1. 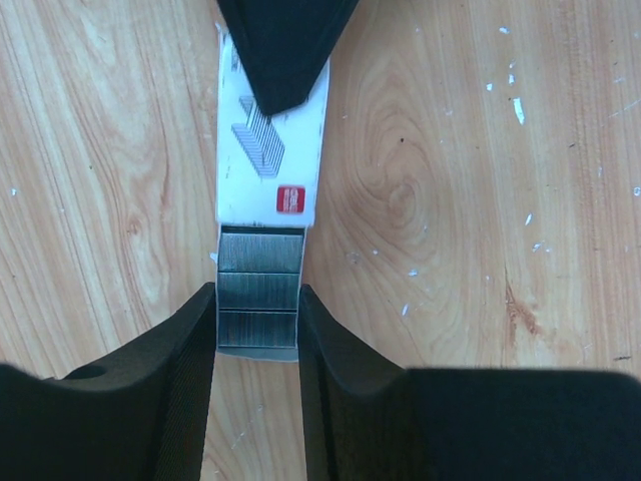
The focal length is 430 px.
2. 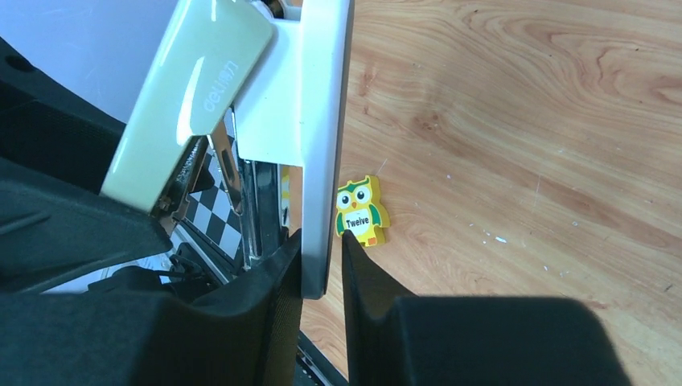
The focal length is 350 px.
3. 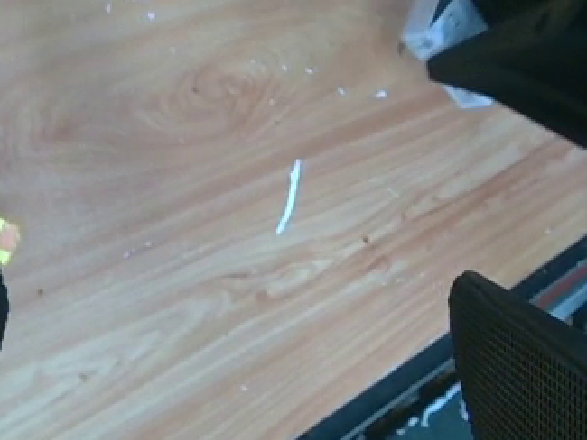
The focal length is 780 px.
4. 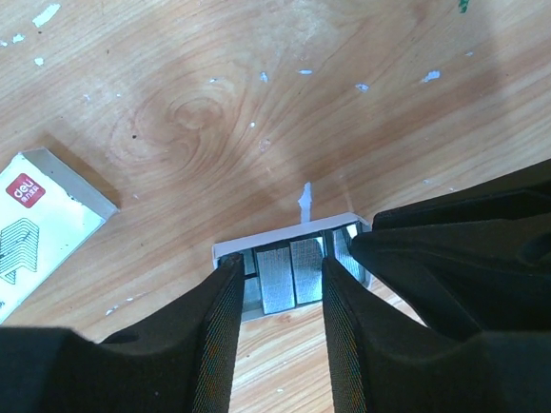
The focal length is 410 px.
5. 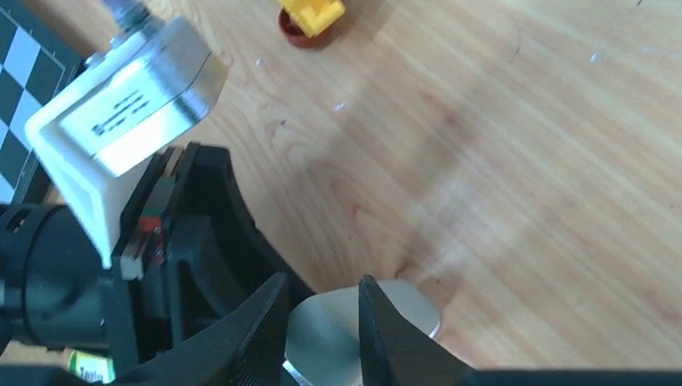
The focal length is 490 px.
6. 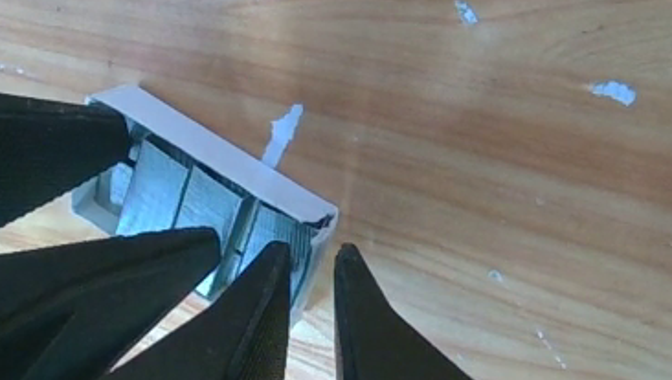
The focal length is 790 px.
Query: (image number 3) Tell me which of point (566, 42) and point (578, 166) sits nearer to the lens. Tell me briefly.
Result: It looks like point (566, 42) is nearer.
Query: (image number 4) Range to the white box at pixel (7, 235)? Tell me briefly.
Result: Estimated at 12.6 cm.
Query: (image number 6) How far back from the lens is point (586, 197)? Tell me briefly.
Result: Close to 12.8 cm.
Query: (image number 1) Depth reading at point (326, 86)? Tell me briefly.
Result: I'd estimate 12.3 cm.
